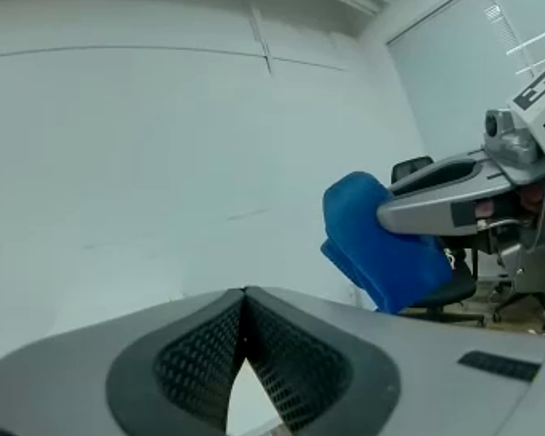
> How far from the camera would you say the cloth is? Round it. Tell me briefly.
That's 19 cm.
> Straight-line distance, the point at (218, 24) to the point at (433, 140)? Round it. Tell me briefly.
Somewhere around 214 cm.
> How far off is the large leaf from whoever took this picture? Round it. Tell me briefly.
The camera can't see the large leaf from here.
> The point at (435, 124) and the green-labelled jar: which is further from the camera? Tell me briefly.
I'd need a view that shows the green-labelled jar, and this one doesn't.
